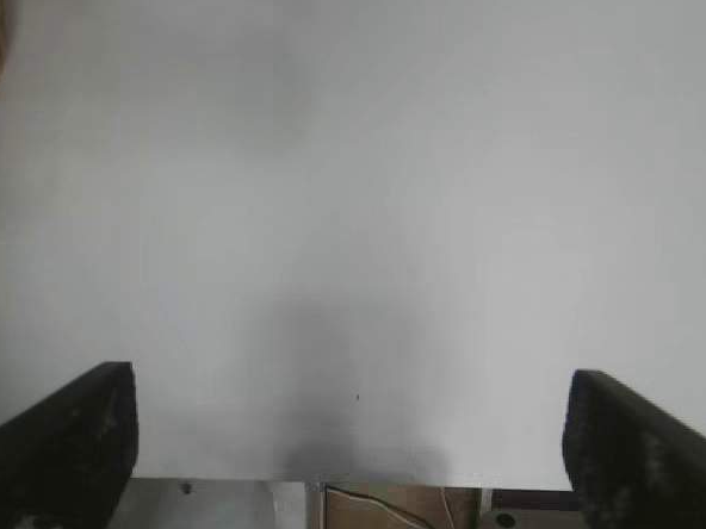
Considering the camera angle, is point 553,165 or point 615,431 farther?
point 553,165

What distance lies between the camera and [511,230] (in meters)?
0.322

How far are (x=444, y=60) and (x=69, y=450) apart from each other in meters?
0.259

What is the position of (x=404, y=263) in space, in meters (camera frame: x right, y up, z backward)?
(0.027, 0.000, -0.326)

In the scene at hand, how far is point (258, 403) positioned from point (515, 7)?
243mm

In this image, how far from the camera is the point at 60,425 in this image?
9.5 cm

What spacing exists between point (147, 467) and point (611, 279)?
273 millimetres

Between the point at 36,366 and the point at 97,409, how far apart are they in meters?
0.271

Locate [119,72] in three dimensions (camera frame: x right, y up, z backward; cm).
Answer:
(-11.4, 9.4, -30.5)

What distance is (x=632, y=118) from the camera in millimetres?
308

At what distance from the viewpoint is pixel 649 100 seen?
1.005 ft

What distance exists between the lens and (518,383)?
1.116 feet

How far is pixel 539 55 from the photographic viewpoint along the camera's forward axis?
302mm

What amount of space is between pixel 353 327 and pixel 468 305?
0.062 metres

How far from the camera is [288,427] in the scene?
348 mm

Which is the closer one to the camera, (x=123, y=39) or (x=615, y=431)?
(x=615, y=431)

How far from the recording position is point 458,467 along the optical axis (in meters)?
0.353

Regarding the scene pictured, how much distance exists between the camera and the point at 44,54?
302mm

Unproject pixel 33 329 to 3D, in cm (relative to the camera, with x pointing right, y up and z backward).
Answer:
(-17.0, -3.5, -33.6)

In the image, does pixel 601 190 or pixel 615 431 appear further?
pixel 601 190

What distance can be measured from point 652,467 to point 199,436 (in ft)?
0.964
